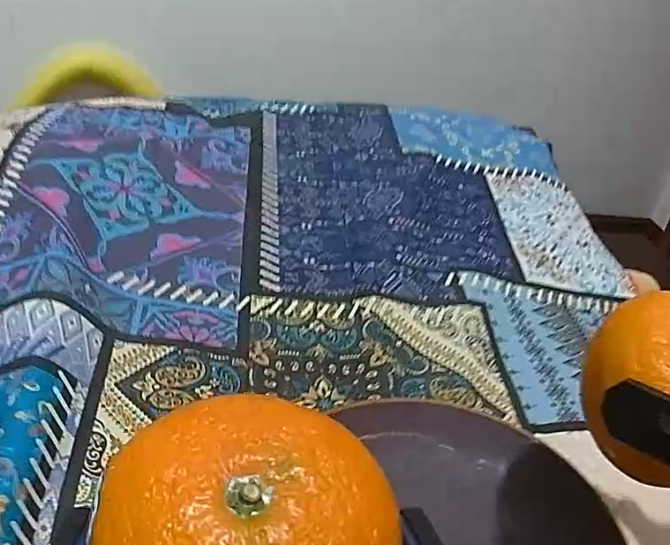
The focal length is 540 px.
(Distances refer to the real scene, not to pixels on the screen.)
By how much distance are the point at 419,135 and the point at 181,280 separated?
29.4 centimetres

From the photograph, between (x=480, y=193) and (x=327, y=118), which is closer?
(x=480, y=193)

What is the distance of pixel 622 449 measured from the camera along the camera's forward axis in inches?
5.98

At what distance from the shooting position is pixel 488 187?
0.489 m

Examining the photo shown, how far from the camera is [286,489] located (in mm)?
85

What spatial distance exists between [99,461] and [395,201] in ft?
0.989

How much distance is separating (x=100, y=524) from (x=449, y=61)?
1451 mm

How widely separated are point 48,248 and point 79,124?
0.183 metres

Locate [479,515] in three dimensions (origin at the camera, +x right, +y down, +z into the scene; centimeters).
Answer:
(6.8, 10.5, 22.1)

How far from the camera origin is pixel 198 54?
1.131 metres

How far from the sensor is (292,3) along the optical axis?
1137mm

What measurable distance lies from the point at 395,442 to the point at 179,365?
0.392ft

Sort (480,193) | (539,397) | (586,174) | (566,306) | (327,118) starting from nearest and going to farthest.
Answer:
1. (539,397)
2. (566,306)
3. (480,193)
4. (327,118)
5. (586,174)

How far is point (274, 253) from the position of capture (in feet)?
1.244

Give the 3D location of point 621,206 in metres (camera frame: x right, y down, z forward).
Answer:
(1.151, -0.310, 1.959)

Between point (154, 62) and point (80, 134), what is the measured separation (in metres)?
0.806

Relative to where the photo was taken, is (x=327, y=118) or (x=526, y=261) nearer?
(x=526, y=261)

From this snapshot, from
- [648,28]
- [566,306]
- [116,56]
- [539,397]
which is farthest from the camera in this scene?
[648,28]

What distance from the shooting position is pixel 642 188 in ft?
6.355

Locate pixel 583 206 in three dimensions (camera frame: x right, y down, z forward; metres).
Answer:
(0.931, -0.279, 1.878)

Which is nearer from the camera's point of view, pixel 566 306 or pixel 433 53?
pixel 566 306

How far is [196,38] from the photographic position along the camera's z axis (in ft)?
3.632

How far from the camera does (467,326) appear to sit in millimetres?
345
